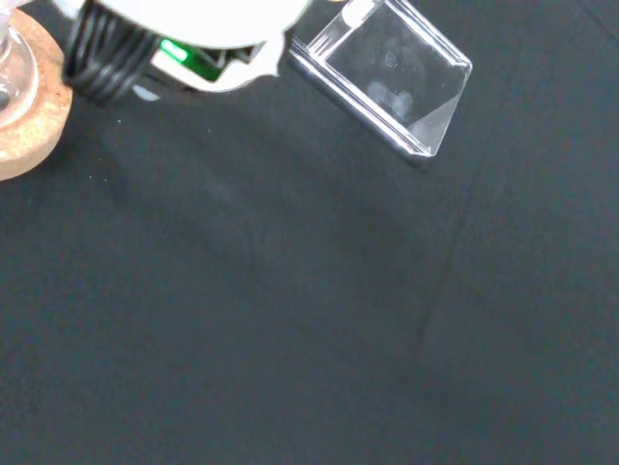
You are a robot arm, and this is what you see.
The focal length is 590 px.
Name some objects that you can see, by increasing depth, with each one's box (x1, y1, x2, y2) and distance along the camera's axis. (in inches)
clear glass flask: [0, 0, 39, 128]; 9.9 in
round cork stand: [0, 11, 73, 181]; 9.9 in
clear plastic box: [290, 0, 472, 158]; 15.9 in

